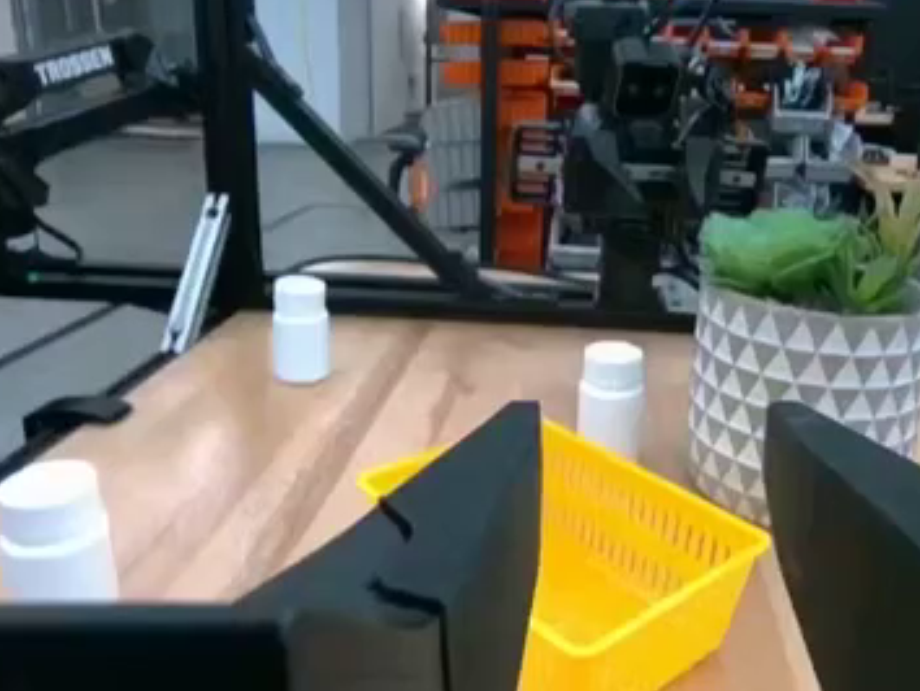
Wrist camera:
<question>From the camera's view, the round cap seen at <48, 497> is on which side of the green plant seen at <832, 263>: right or left?</question>
<answer>Left</answer>
<question>Held up as a printed transparency and seen from its printed side, which side of the round cap seen at <48, 497> would the green plant be on, right or left?</question>
<answer>Right</answer>
<question>If the items were numbered upward starting from the bottom of the picture, which of the green plant or the round cap seen at <48, 497> gets the larger number?</question>
<answer>The green plant</answer>
